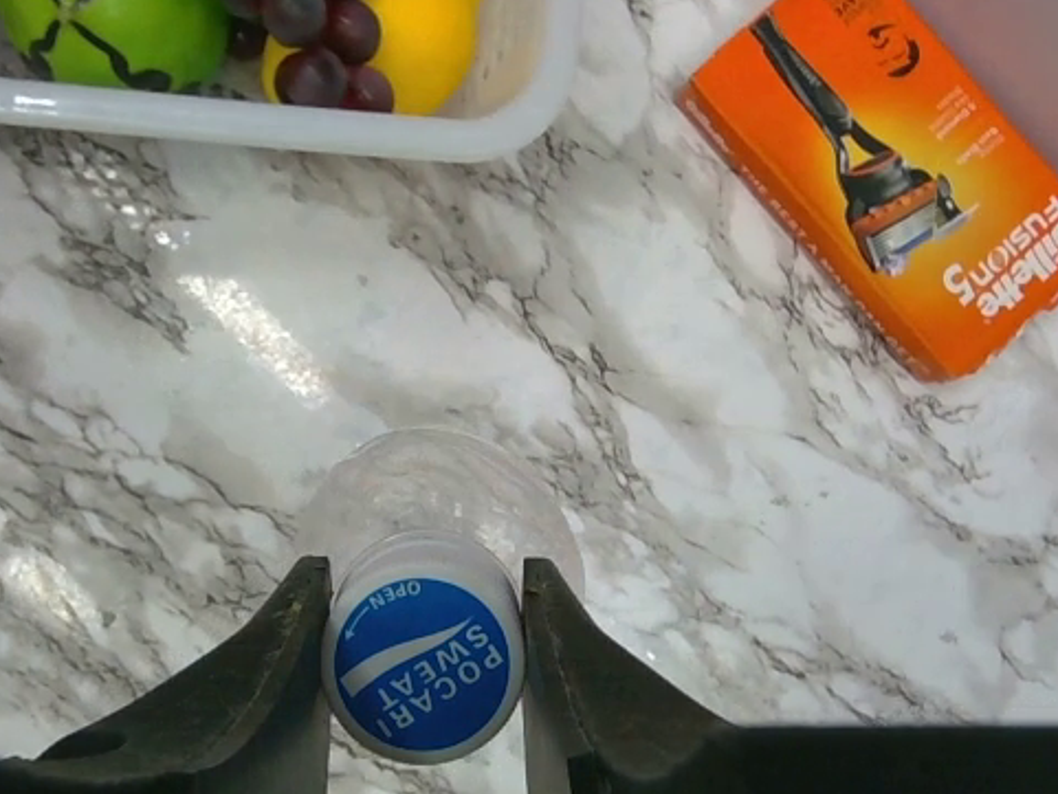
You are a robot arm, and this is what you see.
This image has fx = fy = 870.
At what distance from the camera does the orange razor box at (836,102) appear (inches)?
15

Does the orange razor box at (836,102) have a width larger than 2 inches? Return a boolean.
True

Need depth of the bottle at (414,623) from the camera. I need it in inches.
5

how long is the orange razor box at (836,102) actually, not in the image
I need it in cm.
18

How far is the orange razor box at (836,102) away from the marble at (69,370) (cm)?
35

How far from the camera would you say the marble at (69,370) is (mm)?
363

